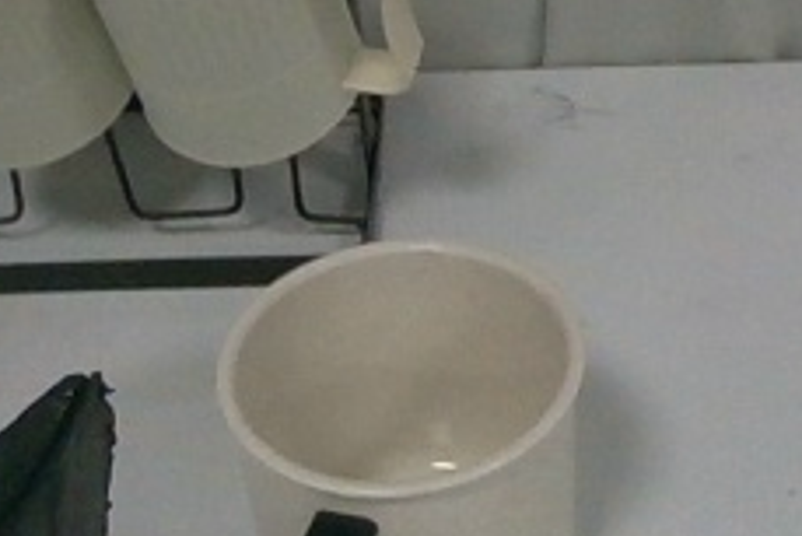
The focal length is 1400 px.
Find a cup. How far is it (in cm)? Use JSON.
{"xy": [404, 383], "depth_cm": 42.6}
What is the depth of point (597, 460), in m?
0.44
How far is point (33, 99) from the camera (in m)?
0.46
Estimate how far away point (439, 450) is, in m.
0.44
